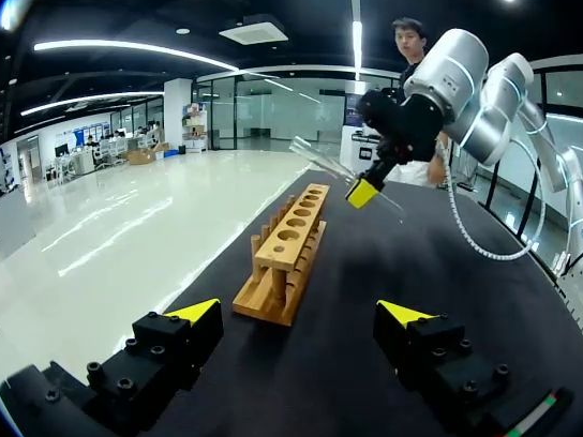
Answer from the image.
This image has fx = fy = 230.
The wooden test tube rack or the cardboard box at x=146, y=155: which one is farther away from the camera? The cardboard box.
